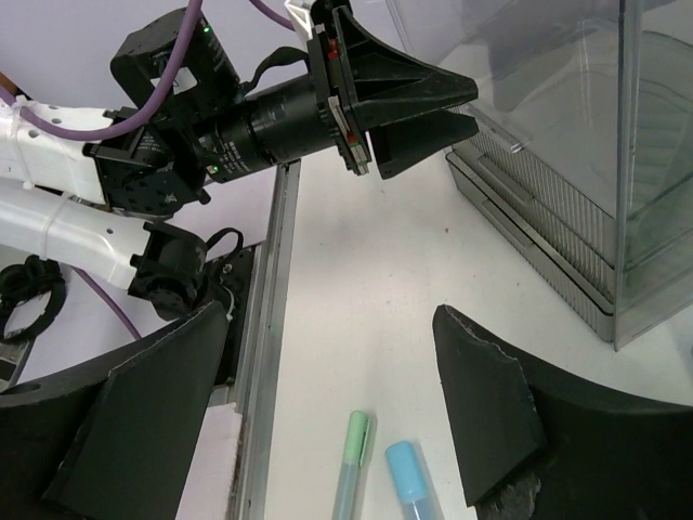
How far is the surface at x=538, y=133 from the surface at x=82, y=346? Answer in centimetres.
72 cm

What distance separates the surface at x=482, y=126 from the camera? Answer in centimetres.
33 cm

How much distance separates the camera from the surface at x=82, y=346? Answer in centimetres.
68 cm

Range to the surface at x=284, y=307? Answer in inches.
21 in

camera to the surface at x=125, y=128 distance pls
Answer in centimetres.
29 cm

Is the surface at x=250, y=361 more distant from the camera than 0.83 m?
nope

